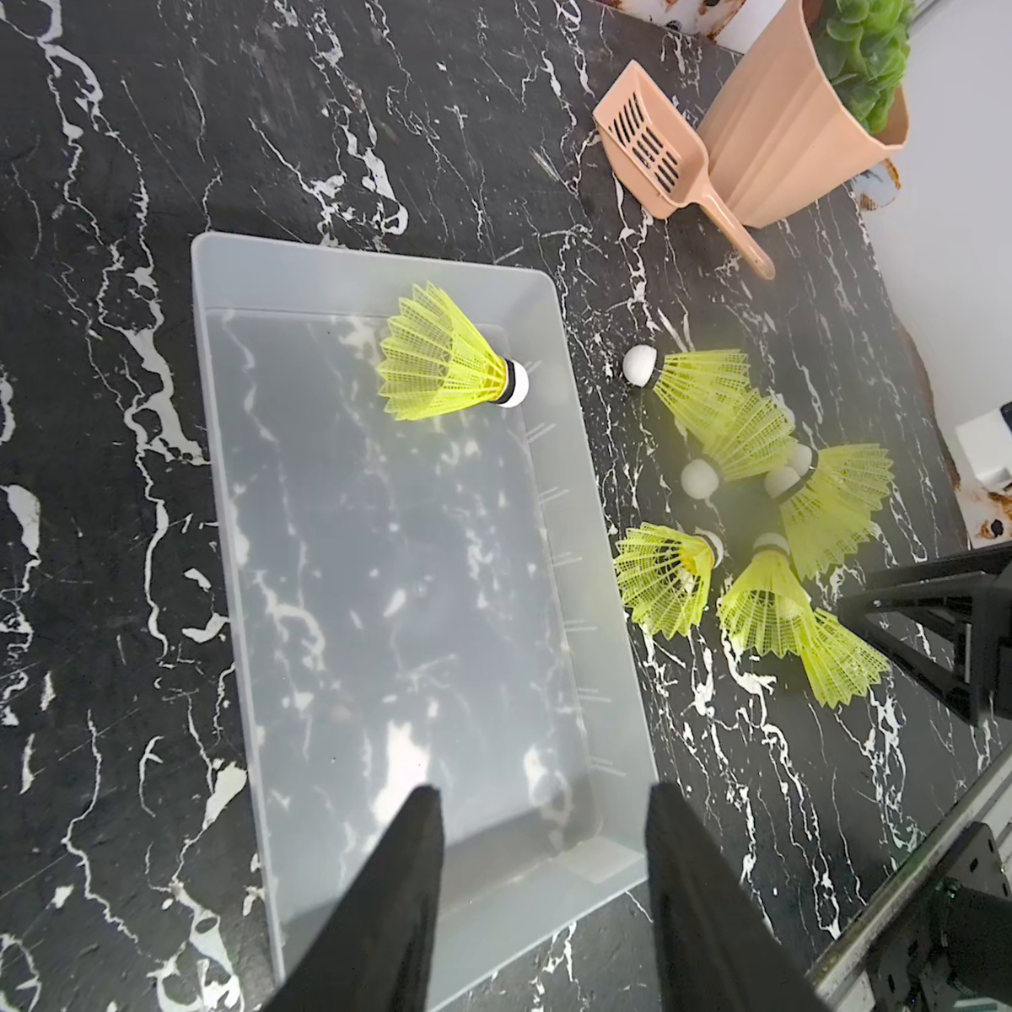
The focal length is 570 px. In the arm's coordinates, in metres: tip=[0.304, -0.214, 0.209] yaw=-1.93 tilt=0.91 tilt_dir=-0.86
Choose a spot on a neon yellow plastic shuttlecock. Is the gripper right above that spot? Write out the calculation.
Neon yellow plastic shuttlecock: pixel (440, 367)
Spot straight below the gripper: (321, 731)
Error right in the picture: about 0.033 m
Error up in the picture: about 0.161 m
Picture right, in the arm's axes = (cos(yaw), sin(yaw)) = (cos(-1.93), sin(-1.93)) = (-0.352, -0.936)
Picture up, in the arm's axes = (-sin(yaw), cos(yaw)) = (0.936, -0.352)
Move = error right * picture right + error up * picture up = 0.033 * (-0.352, -0.936) + 0.161 * (0.936, -0.352) = (0.139, -0.088) m
Goal = tip + move = (0.304, -0.214) + (0.139, -0.088) = (0.443, -0.302) m
Distance to move = sqrt(0.139^2 + (-0.088)^2) = 0.165 m
Lined up (within 0.02 m)? 0.165 >= 0.02, so no
